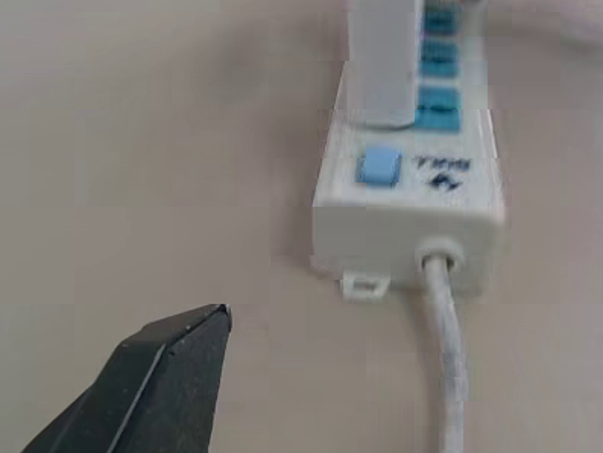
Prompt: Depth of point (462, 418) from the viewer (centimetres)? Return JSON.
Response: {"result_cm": 15.4}

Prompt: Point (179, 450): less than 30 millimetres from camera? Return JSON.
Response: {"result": false}

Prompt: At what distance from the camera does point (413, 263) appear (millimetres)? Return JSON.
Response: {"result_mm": 185}

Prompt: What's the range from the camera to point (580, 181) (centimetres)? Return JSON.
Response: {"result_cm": 24.0}

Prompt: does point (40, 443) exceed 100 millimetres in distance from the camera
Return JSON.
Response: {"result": false}

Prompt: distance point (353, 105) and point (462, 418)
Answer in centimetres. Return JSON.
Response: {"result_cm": 10.5}

